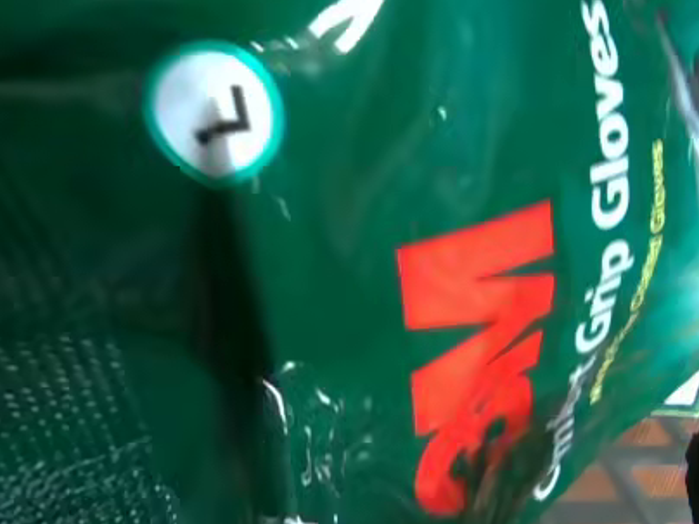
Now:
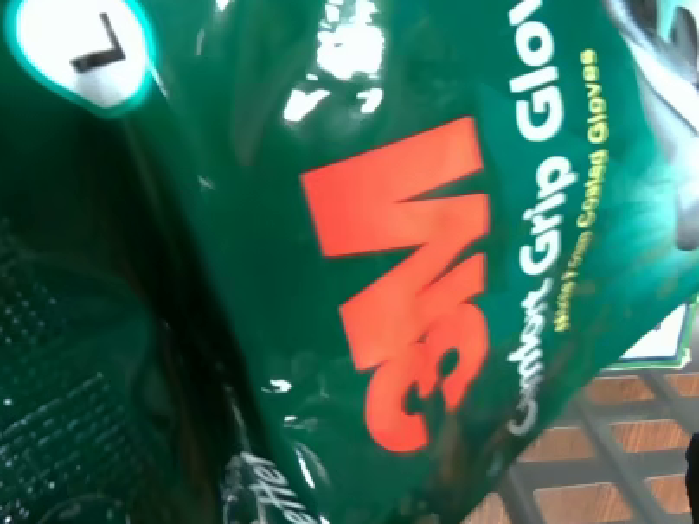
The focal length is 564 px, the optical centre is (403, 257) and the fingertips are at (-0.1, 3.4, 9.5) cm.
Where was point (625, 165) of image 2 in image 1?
[677, 250]
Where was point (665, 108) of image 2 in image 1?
out of view
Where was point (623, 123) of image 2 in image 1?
[679, 211]
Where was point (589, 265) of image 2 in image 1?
[629, 342]
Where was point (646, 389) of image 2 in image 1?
[666, 435]
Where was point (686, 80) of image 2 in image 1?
out of view
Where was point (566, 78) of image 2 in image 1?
[635, 169]
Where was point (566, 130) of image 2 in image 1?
[631, 217]
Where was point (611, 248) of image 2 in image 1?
[652, 327]
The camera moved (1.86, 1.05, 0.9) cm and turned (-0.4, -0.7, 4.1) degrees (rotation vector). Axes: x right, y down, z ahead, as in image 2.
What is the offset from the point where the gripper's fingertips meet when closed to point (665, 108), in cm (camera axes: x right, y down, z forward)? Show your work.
Same point in image 1: out of view, so can't triangulate
Estimated depth ~ 11.9 cm
Right of the camera = (x - centre x) * depth / focal length = (665 - 403) * 11.9 / 564 = 5.5 cm
Down from the camera = (y - centre y) * depth / focal length = (108 - 257) * 11.9 / 564 = -3.1 cm
From the fingertips = (right, down, depth) - fingertips = (5.5, -3.1, 11.9) - (-0.1, 3.4, 9.5) = (5.6, -6.5, 2.4) cm
Would the fingertips close on that exact spot? no
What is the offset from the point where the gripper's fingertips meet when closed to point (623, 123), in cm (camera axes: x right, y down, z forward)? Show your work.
Same point in image 1: (679, 211)
Lens distortion: small
Without the rotation = (679, 211) rotated by (0.4, 0.7, -4.1) degrees = (684, 187)
Parallax in y = 187 - 123 = 64 px
Pixels from centre = 187 - 257 = -70 px
Depth = (focal length * move down - pixels from centre * move ahead) / parallax = (564 * 1.05 - (-70) * 0.9) / 64 = (592.2 - (-63)) / 64 = 655.2 / 64 = 10.2 cm
Right of the camera = (x - centre x) * depth / focal length = (623 - 403) * 10.2 / 564 = 4.0 cm
Down from the camera = (y - centre y) * depth / focal length = (123 - 257) * 10.2 / 564 = -2.4 cm
From the fingertips = (right, down, depth) - fingertips = (4.0, -2.4, 10.2) - (-0.1, 3.4, 9.5) = (4.1, -5.8, 0.7) cm
Would the fingertips close on that exact spot? no
